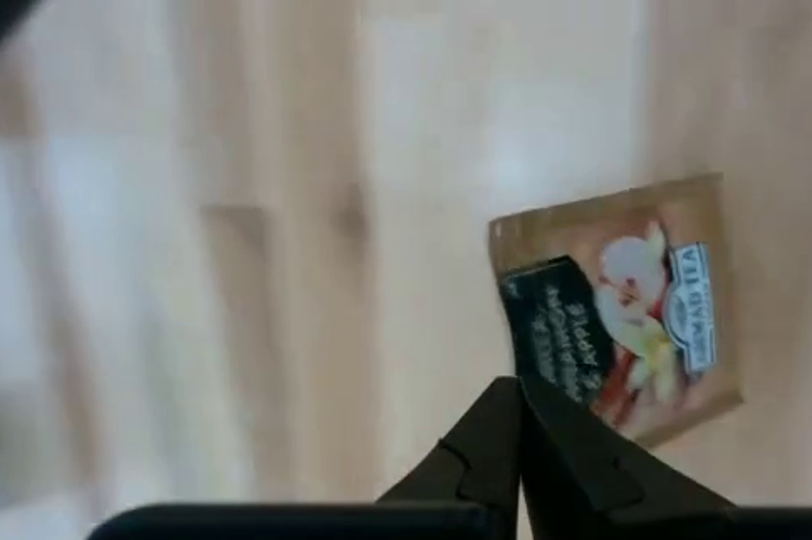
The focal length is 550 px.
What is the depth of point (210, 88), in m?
0.198
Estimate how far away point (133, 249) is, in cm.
23.6
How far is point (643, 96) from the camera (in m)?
0.144
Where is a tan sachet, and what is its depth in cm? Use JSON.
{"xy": [611, 260], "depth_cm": 15.3}
